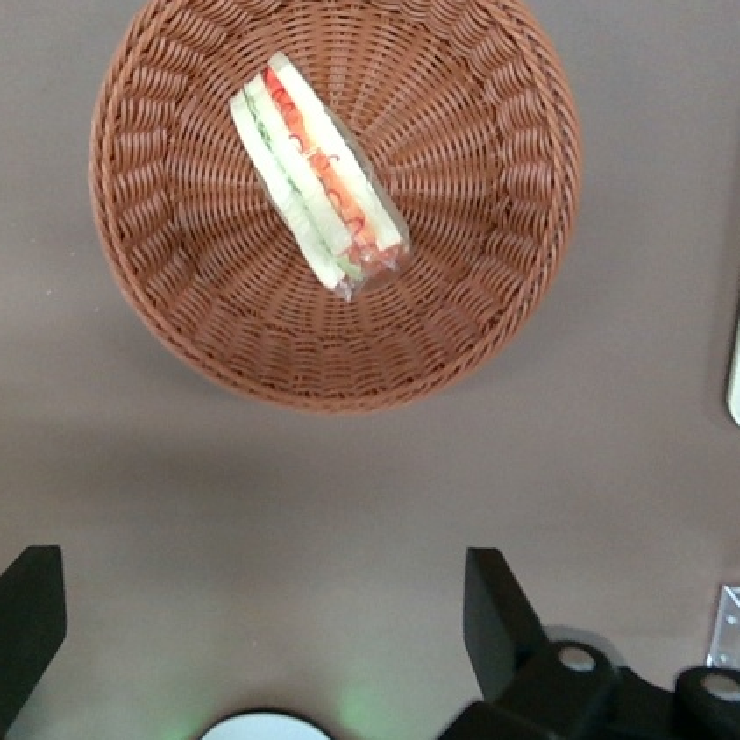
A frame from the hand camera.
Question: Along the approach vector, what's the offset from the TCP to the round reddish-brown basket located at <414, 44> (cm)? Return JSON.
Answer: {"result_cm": 28.3}

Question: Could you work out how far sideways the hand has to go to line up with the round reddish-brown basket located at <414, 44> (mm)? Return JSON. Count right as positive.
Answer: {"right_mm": 71}

